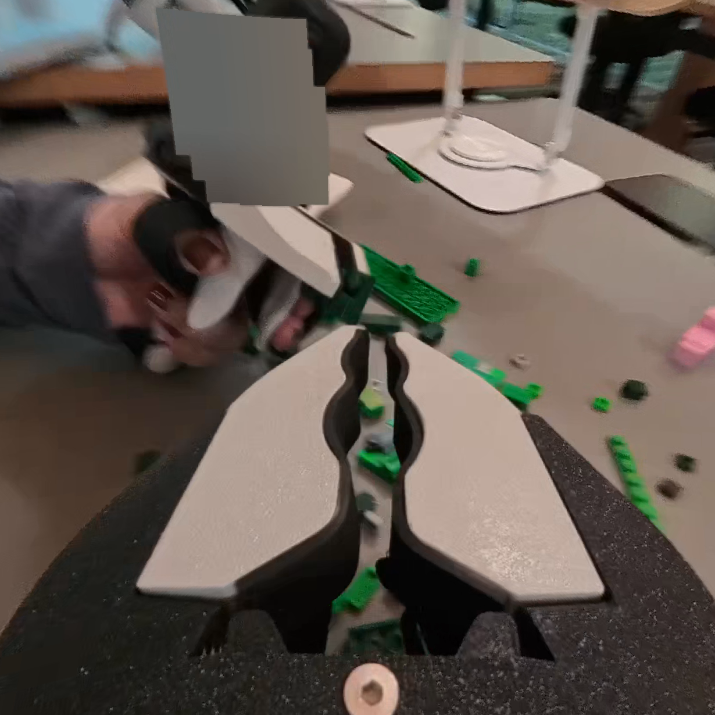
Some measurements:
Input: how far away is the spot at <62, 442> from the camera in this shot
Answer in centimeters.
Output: 22.6 centimeters.
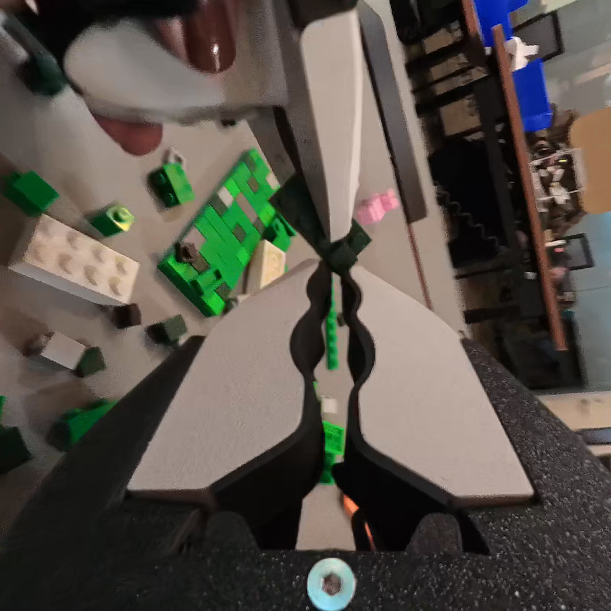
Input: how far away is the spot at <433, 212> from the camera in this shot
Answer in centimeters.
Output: 57.9 centimeters.
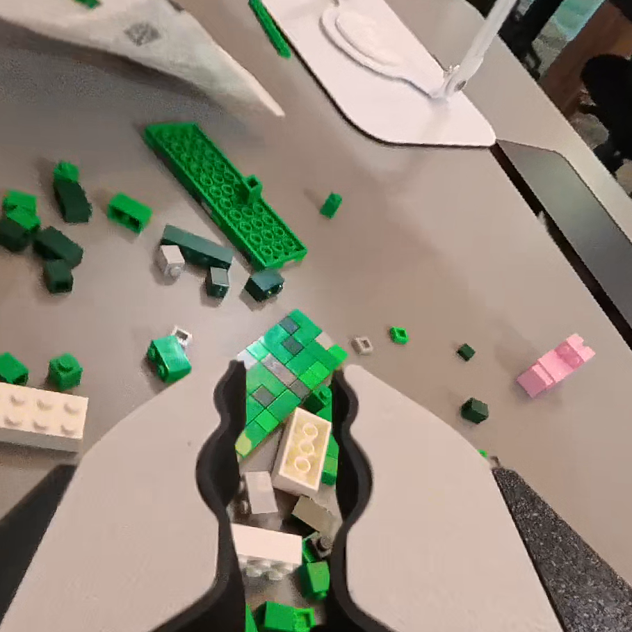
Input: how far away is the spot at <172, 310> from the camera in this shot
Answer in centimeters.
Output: 23.6 centimeters.
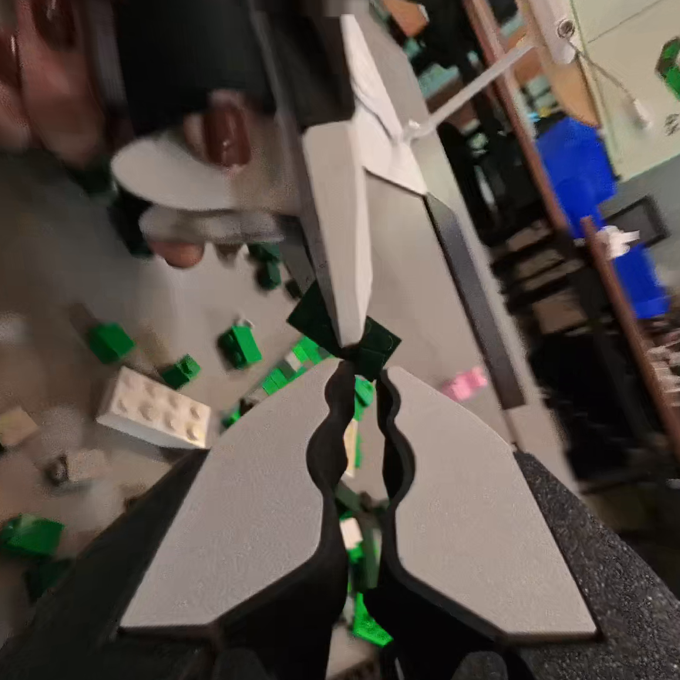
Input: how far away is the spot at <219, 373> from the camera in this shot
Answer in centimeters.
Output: 19.2 centimeters.
